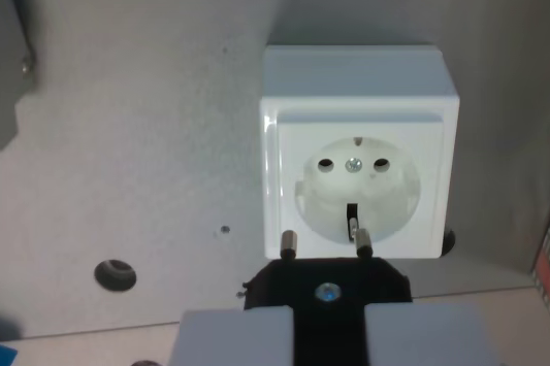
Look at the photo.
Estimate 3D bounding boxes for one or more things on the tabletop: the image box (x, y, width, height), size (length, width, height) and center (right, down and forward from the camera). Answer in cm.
white power socket: [260, 46, 199, 213]; [5.9, 5.9, 5.0]; [2.7, -1.3, 21.7] cm

